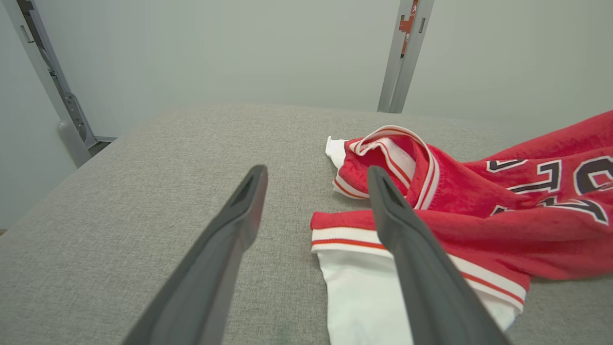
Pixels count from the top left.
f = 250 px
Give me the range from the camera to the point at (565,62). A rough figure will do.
~627 mm

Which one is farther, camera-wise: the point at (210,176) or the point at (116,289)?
the point at (210,176)

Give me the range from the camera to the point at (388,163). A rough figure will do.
~225 mm

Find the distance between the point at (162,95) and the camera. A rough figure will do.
~771 mm

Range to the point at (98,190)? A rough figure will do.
~264 mm

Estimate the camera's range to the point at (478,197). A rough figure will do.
~221 mm

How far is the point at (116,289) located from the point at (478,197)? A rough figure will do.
~302 mm

